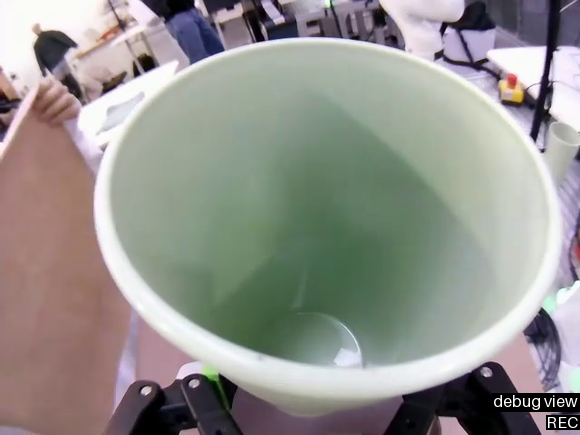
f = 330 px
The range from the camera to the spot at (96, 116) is 1.19 m.
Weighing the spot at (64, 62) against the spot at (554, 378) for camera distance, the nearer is the spot at (554, 378).
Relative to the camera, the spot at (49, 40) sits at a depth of 2.50 m.
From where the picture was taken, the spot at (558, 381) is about 0.39 m away.
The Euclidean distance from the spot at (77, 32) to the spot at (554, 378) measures 4.92 m.
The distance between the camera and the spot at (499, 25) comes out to 2.57 m.
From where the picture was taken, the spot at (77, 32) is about 2.89 m away.
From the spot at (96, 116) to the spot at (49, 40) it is 2.93 m.
